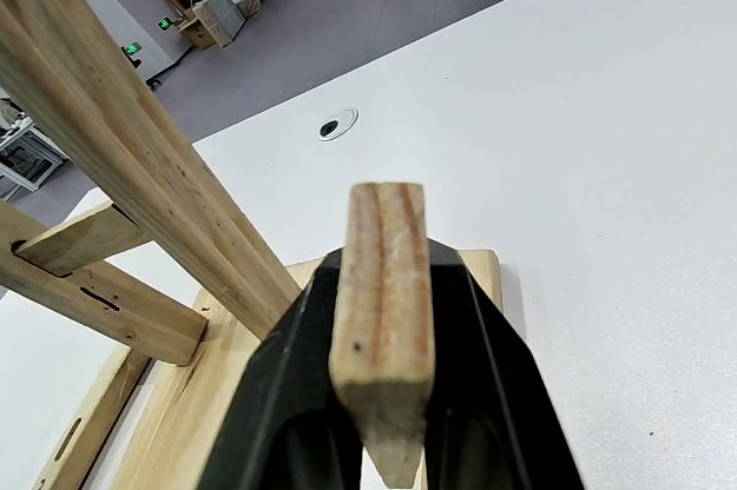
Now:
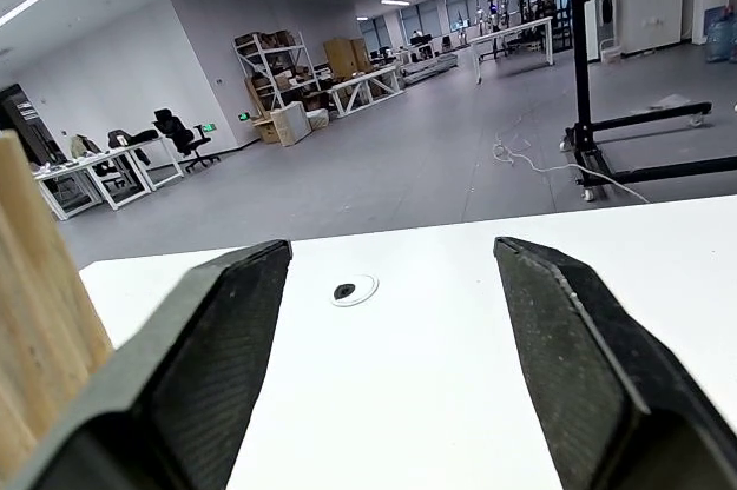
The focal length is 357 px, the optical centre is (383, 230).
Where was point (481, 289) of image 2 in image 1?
[452, 82]
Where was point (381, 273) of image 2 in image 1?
[359, 104]
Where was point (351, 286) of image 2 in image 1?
[334, 123]
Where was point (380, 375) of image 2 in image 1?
[378, 174]
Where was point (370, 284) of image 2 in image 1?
[351, 115]
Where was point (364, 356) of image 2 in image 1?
[361, 167]
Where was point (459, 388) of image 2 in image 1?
[445, 157]
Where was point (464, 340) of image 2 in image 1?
[443, 125]
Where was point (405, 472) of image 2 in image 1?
hidden
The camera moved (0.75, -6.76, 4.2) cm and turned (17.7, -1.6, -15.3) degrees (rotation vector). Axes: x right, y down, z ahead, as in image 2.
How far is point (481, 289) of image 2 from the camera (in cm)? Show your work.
Match in image 1: (452, 82)
Lens distortion: small
Without the rotation = (452, 82) rotated by (-17.7, 1.6, 15.3) degrees = (478, 221)
Parallax in y = 221 - 289 = -68 px
Pixels from centre = 221 - 230 = -9 px
Depth = (focal length * move down - pixels from centre * move ahead) / parallax = (357 * (-6.76) - (-9) * 4.2) / (-68) = (-2413.32 - (-37.8)) / (-68) = -2375.52 / (-68) = 34.9 cm
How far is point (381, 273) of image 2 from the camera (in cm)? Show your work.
Match in image 1: (359, 104)
Lens distortion: small
Without the rotation = (359, 104) rotated by (-17.7, 1.6, 15.3) degrees = (388, 218)
Parallax in y = 218 - 273 = -55 px
Pixels from centre = 218 - 230 = -12 px
Depth = (focal length * move down - pixels from centre * move ahead) / parallax = (357 * (-6.76) - (-12) * 4.2) / (-55) = (-2413.32 - (-50.4)) / (-55) = -2362.92 / (-55) = 43.0 cm
